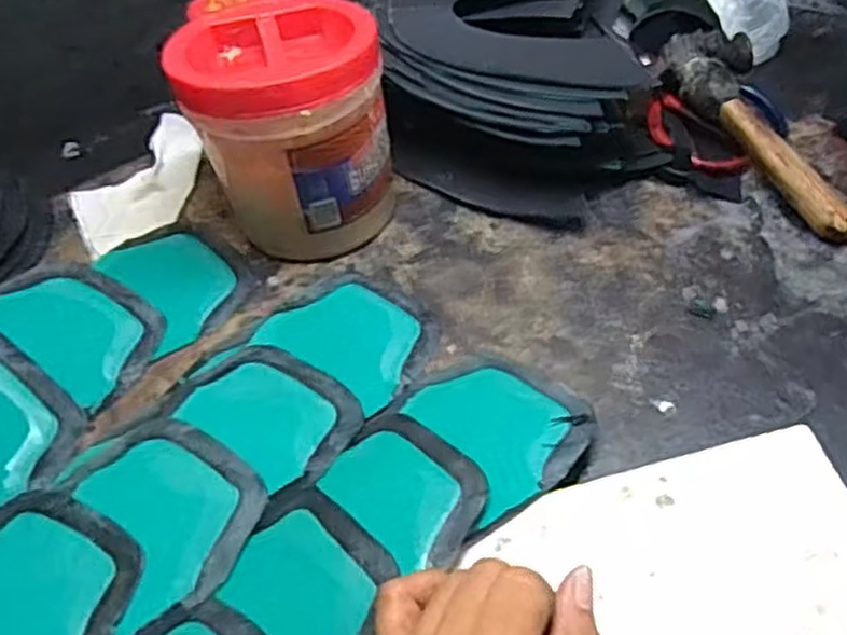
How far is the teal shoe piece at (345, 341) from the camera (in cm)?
49.1
